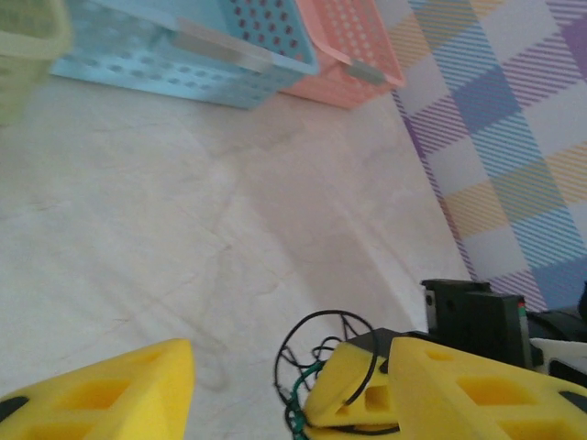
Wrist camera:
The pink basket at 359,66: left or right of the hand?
right
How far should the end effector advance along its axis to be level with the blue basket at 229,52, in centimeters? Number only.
19.7
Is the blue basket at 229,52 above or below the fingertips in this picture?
above
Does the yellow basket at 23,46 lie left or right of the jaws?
left
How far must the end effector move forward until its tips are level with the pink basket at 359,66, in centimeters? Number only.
34.3
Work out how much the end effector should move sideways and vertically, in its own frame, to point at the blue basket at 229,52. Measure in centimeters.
3.9 left, 6.9 up
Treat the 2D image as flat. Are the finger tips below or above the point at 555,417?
above
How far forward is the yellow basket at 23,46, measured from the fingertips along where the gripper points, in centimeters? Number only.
9.3
